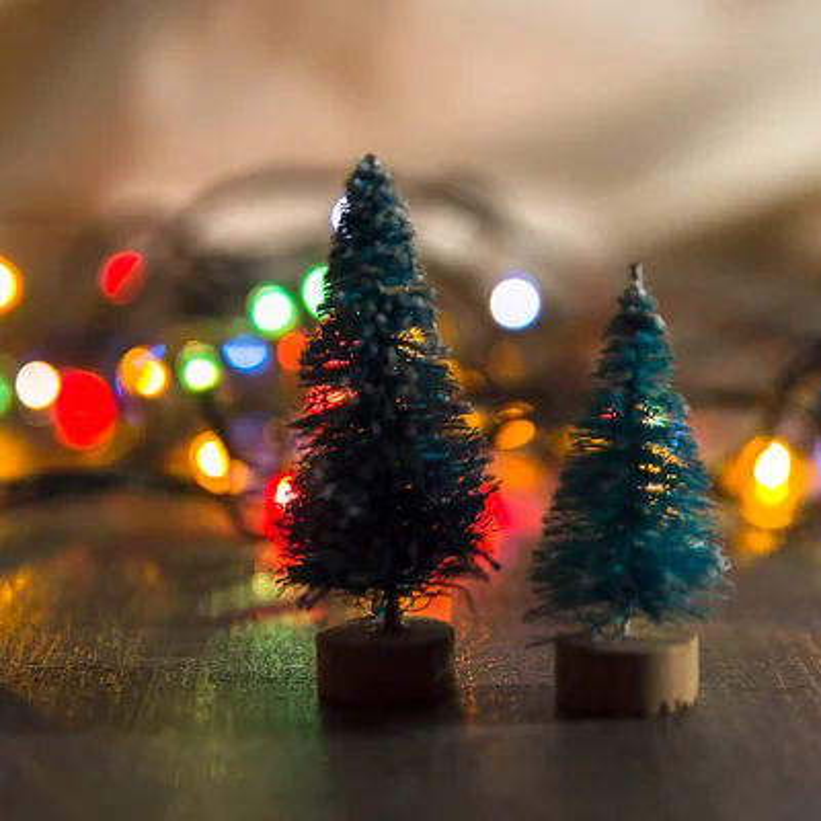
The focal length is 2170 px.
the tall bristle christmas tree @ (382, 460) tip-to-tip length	3.3in.
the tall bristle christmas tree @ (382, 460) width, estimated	1.2in.
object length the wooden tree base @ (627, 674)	0.8in.
